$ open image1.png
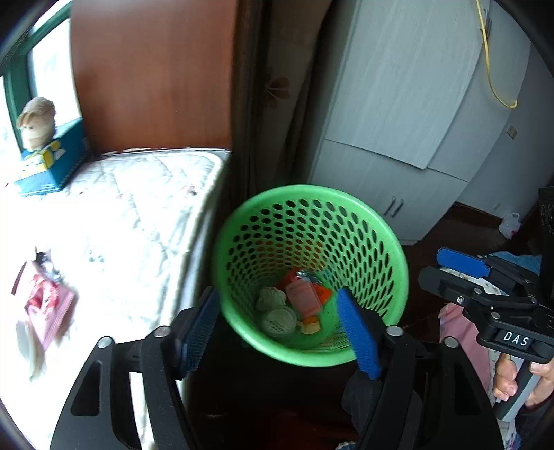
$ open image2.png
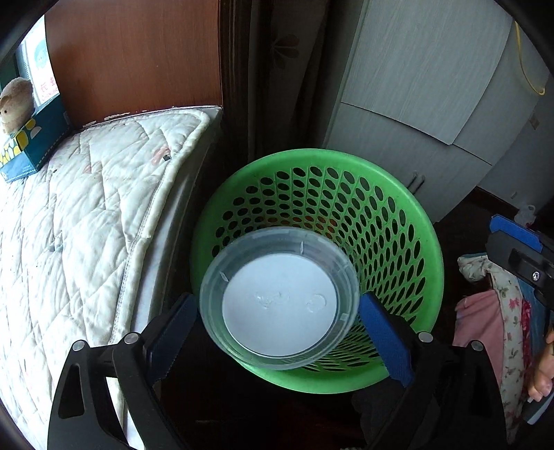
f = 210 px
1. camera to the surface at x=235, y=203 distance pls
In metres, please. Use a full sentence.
In camera coordinates, the surface at x=235, y=203 has a depth of 0.25 m.
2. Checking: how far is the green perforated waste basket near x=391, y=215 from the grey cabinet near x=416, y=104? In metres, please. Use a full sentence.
The real-world distance between the green perforated waste basket near x=391, y=215 and the grey cabinet near x=416, y=104 is approximately 0.36 m.
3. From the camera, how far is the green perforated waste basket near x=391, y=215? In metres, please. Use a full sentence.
Relative to the camera, the green perforated waste basket near x=391, y=215 sits at a depth of 0.26 m.
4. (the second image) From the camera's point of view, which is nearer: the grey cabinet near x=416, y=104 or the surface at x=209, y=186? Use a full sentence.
Between the surface at x=209, y=186 and the grey cabinet near x=416, y=104, the nearer to the camera turns out to be the surface at x=209, y=186.
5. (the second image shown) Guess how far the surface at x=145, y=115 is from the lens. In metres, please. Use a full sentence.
From the lens, the surface at x=145, y=115 is about 0.21 m away.
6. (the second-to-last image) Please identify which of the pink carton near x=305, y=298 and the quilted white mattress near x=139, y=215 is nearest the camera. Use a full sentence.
Depth-wise, of the pink carton near x=305, y=298 and the quilted white mattress near x=139, y=215, the nearer is the quilted white mattress.
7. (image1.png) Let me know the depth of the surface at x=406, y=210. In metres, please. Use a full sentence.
The surface at x=406, y=210 has a depth from the camera of 0.75 m.
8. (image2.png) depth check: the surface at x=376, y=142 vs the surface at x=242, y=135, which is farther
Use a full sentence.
When the surface at x=376, y=142 and the surface at x=242, y=135 are compared by camera distance, the farther is the surface at x=376, y=142.
